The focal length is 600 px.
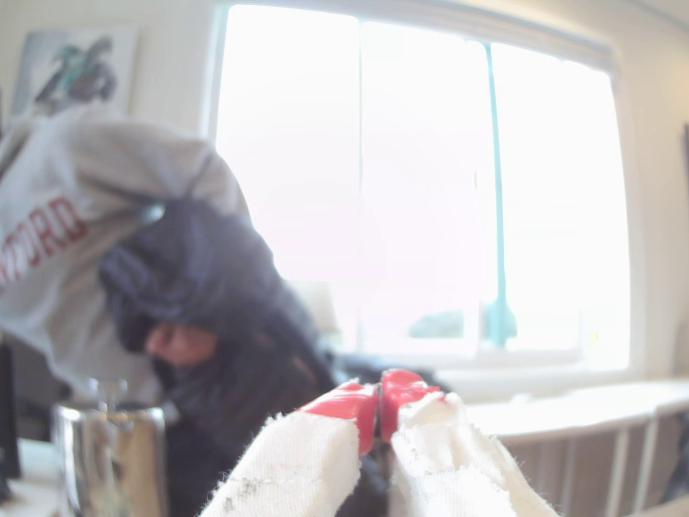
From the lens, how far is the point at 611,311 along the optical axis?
2055mm

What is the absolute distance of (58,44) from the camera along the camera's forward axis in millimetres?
1754

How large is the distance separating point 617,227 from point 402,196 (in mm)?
901

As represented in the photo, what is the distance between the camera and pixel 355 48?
6.689 feet

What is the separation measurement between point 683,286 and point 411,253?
120.2 centimetres

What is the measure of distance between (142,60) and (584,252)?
1740mm

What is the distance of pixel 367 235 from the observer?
195.6cm

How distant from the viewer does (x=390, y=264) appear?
1956mm

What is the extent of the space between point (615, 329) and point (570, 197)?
1.771 ft

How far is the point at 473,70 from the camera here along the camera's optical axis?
83.30 inches

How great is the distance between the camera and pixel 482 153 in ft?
6.807

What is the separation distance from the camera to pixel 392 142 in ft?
6.624

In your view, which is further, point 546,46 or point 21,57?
point 546,46

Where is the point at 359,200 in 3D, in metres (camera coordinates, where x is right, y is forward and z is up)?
(0.050, 1.967, 0.194)

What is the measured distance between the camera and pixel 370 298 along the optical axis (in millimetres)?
1927

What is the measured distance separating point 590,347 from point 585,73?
3.705ft

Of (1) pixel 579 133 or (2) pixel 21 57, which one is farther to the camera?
(1) pixel 579 133

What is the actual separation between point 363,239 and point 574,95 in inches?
43.17

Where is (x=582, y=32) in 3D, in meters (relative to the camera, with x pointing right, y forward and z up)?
(1.039, 2.182, 0.987)

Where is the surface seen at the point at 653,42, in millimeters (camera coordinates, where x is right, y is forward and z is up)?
(1501, 2273, 1052)
